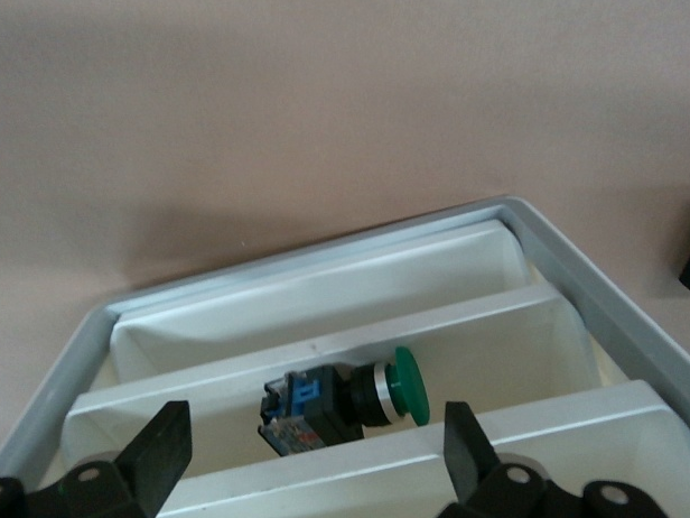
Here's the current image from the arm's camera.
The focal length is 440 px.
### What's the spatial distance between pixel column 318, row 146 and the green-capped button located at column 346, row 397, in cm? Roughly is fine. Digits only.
14

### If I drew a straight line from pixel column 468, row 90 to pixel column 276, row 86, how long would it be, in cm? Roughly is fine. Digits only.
10

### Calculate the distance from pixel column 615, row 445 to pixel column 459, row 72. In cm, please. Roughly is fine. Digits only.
18

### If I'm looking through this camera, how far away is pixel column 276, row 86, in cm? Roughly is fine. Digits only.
23

